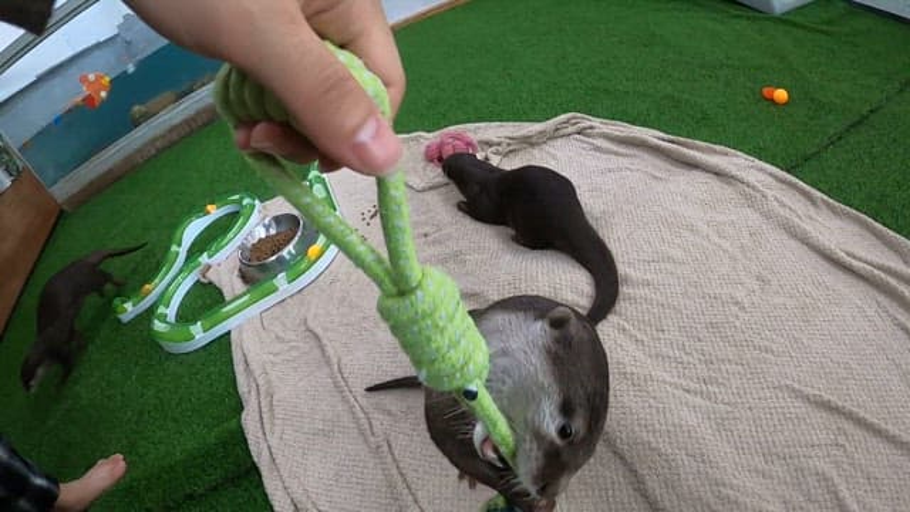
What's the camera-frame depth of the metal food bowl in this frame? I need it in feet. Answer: roughly 5.2 feet
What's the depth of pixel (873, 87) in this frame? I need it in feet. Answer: roughly 5.4 feet
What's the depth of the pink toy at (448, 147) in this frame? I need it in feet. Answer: roughly 5.6 feet
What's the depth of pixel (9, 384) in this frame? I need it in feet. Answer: roughly 5.6 feet
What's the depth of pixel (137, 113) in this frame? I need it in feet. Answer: roughly 7.2 feet
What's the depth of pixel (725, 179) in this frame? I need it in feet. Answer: roughly 4.8 feet
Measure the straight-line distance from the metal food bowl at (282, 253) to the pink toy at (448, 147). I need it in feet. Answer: roughly 1.2 feet
